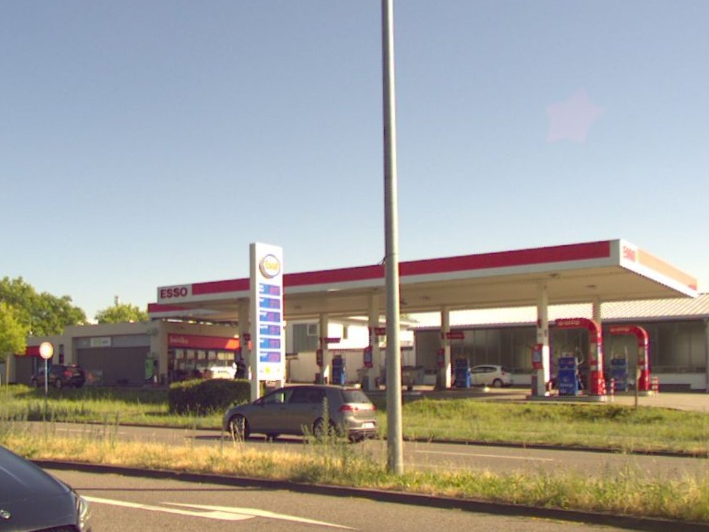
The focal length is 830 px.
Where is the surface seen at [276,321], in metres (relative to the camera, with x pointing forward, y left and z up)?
(32.23, 3.00, -2.06)

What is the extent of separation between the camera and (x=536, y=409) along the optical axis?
31.5m

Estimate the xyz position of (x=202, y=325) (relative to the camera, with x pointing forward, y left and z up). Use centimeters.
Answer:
(5858, 1069, -402)

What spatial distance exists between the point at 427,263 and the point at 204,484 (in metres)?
27.8

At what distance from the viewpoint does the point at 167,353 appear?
53320mm

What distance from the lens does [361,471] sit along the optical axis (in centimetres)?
1020

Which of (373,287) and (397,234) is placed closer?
(397,234)

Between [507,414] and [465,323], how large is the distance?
31902 millimetres

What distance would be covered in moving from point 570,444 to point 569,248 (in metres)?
14.7

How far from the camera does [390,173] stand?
10.4 meters

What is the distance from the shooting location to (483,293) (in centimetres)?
4357

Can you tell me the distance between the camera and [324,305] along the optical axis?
4768cm

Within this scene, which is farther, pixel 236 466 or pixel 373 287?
pixel 373 287

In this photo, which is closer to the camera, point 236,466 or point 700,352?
point 236,466

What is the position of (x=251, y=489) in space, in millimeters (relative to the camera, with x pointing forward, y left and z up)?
(9786, 1212, -2598)

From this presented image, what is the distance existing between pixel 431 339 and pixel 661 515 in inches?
2253

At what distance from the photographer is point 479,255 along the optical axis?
119ft

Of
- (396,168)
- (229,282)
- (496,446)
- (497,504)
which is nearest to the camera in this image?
(497,504)

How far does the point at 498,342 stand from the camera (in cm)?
5996

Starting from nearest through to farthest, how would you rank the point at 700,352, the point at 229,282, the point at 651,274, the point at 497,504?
the point at 497,504 < the point at 651,274 < the point at 229,282 < the point at 700,352

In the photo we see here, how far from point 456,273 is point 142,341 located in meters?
25.5

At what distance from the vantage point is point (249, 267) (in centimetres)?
3131

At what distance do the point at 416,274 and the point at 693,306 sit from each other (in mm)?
27800
